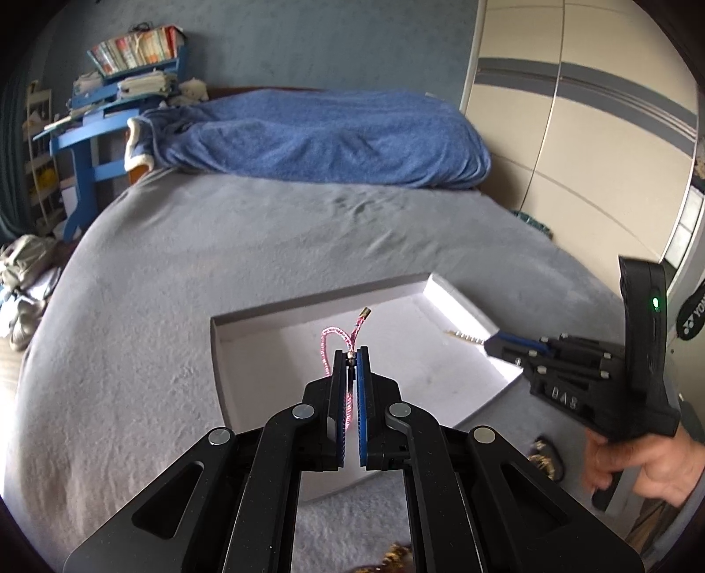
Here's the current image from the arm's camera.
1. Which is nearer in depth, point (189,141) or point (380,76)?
Looks like point (189,141).
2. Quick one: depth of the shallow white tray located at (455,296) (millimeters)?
Its depth is about 340 millimeters.
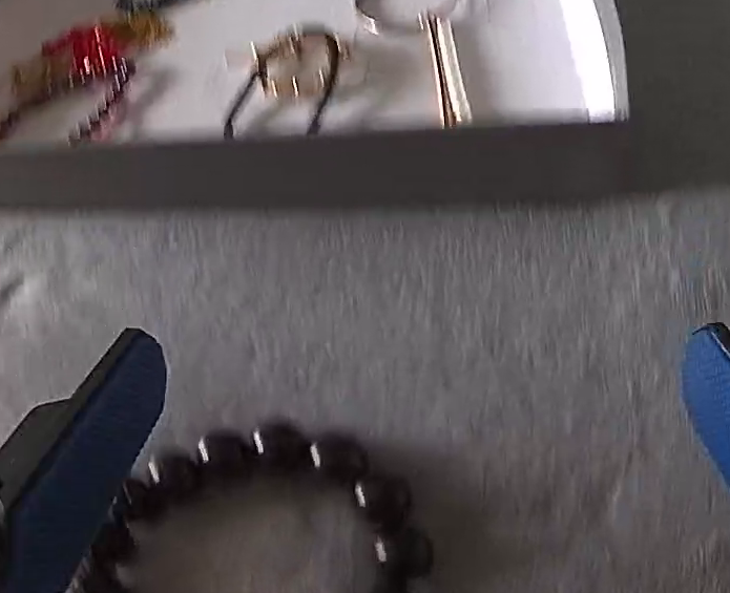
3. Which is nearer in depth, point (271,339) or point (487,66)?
Looks like point (271,339).
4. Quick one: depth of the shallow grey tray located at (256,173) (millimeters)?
Its depth is about 191 millimeters.
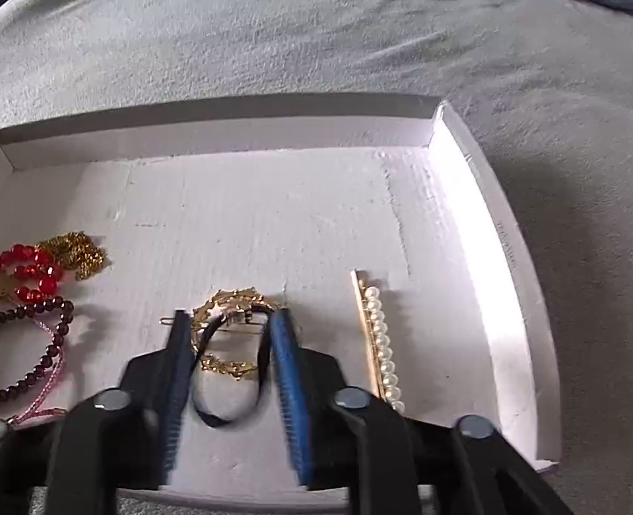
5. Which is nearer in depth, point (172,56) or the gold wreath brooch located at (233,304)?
Looks like the gold wreath brooch located at (233,304).
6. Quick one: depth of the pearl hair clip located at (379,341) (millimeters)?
Its depth is about 159 millimeters.
